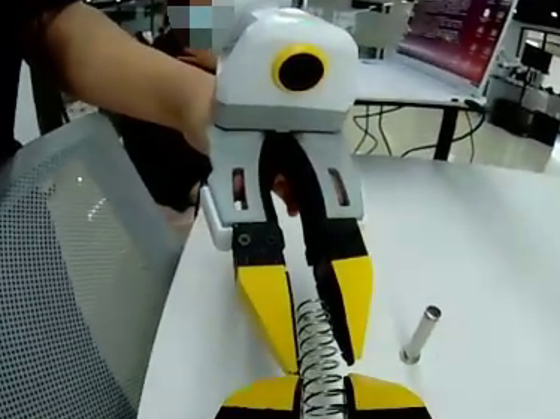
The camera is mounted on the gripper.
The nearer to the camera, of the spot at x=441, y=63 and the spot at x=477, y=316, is the spot at x=477, y=316.
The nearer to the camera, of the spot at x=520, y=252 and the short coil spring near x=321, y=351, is the short coil spring near x=321, y=351.
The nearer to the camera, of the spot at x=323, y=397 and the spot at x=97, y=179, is the spot at x=323, y=397.
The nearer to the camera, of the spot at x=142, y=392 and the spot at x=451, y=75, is the spot at x=142, y=392.
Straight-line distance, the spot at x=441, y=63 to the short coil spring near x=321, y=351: fifty-five centimetres.
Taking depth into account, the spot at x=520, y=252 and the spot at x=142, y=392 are forty-four centimetres apart.
